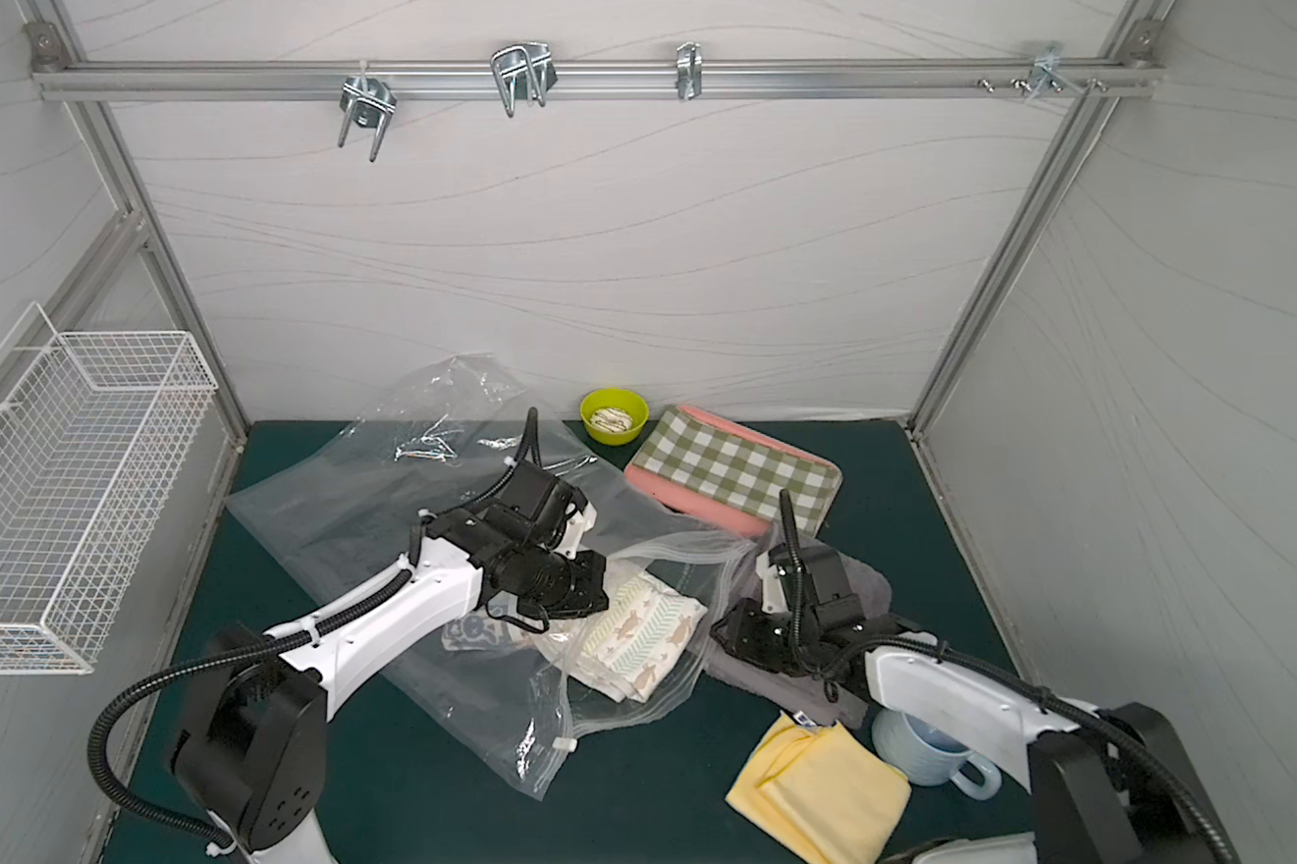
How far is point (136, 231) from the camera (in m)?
0.946
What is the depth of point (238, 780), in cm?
46.3
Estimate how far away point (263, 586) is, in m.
1.044
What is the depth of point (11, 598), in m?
0.656
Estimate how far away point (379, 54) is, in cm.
81.2
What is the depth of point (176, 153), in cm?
91.3
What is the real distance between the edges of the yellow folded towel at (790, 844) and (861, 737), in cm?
16.0
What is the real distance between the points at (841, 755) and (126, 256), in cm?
107.7
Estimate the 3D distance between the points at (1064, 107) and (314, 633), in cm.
104.6
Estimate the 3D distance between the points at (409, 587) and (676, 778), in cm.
48.2
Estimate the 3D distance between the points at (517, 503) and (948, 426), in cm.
90.1
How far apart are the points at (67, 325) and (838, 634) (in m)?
0.869
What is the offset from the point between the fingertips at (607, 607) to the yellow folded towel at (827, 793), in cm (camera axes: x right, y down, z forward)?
25.7, 21.7, -0.9
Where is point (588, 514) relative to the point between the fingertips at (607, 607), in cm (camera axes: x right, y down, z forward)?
-2.3, -11.0, -2.0
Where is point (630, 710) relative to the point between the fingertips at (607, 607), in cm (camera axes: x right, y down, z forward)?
3.4, 13.9, 5.5
